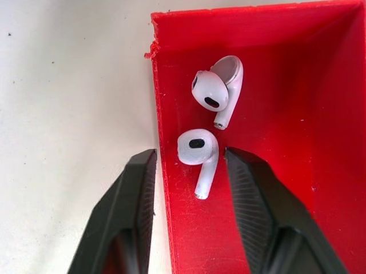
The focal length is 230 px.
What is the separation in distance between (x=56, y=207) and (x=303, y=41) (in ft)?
0.463

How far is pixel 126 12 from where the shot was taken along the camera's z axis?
0.106 metres

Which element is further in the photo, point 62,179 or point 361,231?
point 62,179

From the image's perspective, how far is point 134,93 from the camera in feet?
0.356

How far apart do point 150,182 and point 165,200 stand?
34 millimetres

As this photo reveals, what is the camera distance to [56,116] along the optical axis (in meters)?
0.111

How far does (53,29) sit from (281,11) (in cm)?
10.1

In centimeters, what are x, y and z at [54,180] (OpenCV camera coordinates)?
(-6.4, 2.3, 11.4)

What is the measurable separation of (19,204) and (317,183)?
0.148m

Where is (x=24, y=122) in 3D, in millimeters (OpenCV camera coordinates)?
(-77, -7, 111)

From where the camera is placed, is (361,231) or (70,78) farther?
(70,78)

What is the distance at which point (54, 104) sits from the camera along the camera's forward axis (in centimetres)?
11.1

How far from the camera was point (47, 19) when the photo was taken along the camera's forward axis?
4.24 inches

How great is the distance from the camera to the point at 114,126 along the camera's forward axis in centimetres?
11.1

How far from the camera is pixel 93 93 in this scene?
0.360 ft

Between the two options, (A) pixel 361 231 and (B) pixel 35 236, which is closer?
(A) pixel 361 231

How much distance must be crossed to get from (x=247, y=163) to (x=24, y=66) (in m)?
0.112

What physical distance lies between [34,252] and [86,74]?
96mm

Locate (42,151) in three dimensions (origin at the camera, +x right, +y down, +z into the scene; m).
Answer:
(-0.069, 0.008, 0.113)

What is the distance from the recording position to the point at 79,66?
10.9 centimetres

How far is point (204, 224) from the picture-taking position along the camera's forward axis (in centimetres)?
10.9
